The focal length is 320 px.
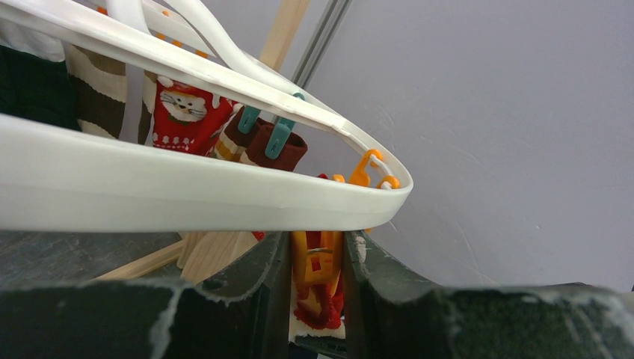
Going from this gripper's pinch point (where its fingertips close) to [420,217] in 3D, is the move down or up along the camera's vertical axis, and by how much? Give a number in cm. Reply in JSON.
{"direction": "down", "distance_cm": 5.2}

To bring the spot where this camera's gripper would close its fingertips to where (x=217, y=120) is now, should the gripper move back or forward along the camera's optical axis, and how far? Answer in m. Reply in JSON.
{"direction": "forward", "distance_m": 0.261}

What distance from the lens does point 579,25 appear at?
0.42 m

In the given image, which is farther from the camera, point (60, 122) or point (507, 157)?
point (507, 157)

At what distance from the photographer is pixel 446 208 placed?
0.58 m

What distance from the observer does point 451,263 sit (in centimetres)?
59.5

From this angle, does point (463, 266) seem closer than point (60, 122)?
No

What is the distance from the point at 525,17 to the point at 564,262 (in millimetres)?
364

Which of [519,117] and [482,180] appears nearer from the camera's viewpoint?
[519,117]

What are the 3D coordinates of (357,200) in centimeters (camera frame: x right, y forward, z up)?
(1.2, 11.2, -0.7)

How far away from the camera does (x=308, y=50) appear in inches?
27.27

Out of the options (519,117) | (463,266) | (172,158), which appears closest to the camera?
(172,158)

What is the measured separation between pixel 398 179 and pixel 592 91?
16.15 inches

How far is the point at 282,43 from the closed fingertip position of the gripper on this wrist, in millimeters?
258

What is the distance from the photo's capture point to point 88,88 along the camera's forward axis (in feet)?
1.31

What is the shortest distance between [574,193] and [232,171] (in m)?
0.54

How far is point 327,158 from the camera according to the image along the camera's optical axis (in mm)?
746

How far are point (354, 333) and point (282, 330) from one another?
0.072 feet

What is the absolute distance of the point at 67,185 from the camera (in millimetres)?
58

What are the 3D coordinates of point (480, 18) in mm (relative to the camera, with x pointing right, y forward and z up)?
(245, 496, 251)

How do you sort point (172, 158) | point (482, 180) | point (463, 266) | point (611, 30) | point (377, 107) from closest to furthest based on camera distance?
point (172, 158) → point (611, 30) → point (482, 180) → point (463, 266) → point (377, 107)

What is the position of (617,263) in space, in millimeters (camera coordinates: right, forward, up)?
(405, 439, -114)

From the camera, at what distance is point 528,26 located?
45.8 centimetres

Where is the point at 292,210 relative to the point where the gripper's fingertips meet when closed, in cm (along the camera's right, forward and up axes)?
(-0.7, -5.5, 1.0)

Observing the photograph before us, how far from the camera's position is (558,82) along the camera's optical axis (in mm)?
448

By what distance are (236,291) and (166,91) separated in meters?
0.42

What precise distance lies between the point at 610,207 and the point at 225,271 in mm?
543
